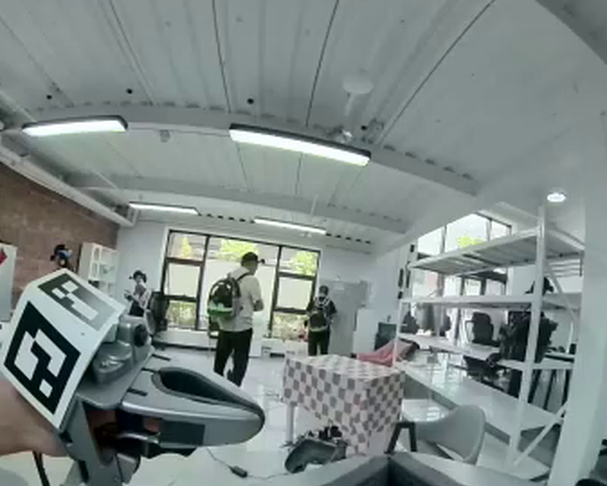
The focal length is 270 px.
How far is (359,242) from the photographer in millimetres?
5653

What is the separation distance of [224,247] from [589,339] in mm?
5919

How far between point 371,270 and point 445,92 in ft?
13.96

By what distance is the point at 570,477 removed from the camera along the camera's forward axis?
0.71 metres

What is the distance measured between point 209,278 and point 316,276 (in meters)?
2.17

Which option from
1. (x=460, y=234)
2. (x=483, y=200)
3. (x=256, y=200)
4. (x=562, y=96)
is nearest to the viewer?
(x=562, y=96)

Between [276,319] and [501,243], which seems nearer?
[501,243]

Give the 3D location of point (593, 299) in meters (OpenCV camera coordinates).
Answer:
(1.751, 0.235, 1.043)

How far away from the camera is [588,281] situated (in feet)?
3.67

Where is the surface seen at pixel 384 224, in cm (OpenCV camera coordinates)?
(131.9, -34.9, 450.6)

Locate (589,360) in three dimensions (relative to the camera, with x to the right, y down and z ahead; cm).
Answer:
(169.6, 62.1, 93.4)

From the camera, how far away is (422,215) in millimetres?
4068

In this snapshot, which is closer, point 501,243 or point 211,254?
point 501,243

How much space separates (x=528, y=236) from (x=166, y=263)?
20.458 feet

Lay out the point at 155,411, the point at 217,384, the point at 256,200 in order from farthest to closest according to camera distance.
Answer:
the point at 256,200
the point at 217,384
the point at 155,411

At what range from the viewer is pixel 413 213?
13.521 feet

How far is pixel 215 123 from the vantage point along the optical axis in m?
2.63

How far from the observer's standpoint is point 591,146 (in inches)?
50.79

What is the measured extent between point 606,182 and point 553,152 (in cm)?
66.8

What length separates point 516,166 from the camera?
2.16 m

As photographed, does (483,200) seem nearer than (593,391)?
No

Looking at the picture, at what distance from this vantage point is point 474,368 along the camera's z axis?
8.646ft

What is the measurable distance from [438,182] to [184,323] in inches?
212.65
